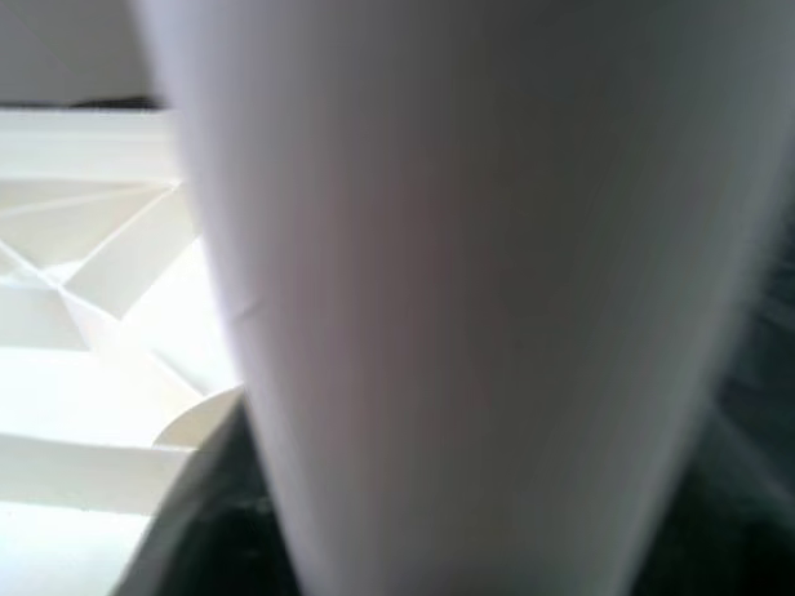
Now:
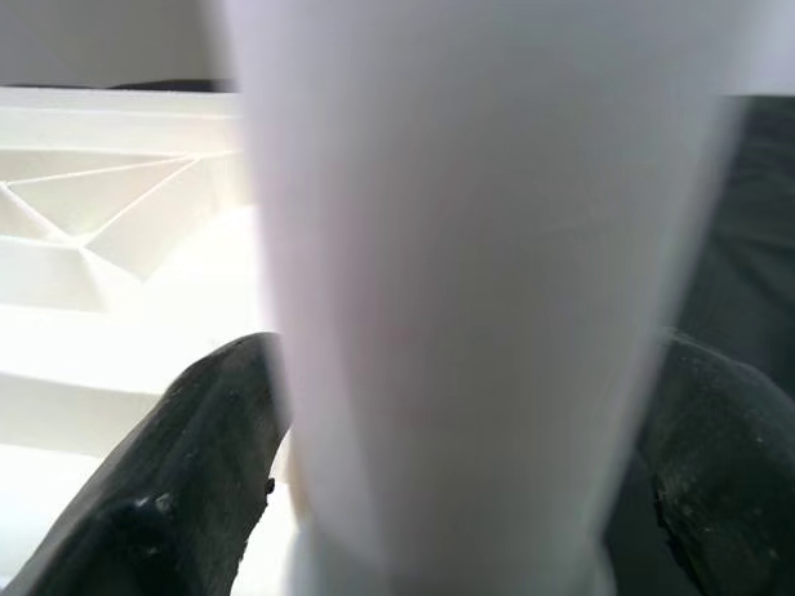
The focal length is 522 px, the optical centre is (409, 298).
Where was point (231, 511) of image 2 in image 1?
on the gripper
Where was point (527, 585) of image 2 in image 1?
out of view
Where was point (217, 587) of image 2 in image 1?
on the gripper
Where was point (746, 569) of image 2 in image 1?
out of view
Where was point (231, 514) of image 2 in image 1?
on the gripper
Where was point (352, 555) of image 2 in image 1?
out of view
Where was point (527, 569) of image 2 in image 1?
out of view
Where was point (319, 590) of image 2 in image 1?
out of view
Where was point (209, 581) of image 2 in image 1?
on the gripper
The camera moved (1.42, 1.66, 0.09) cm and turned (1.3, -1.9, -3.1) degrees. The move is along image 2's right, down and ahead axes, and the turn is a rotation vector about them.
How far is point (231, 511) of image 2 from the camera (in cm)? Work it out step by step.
Same point in image 1: it moves with the camera, so can't triangulate
Estimated depth ≈ 6.8 cm
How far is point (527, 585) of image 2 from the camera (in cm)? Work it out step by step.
Same point in image 1: out of view, so can't triangulate
Estimated depth ≈ 6.7 cm
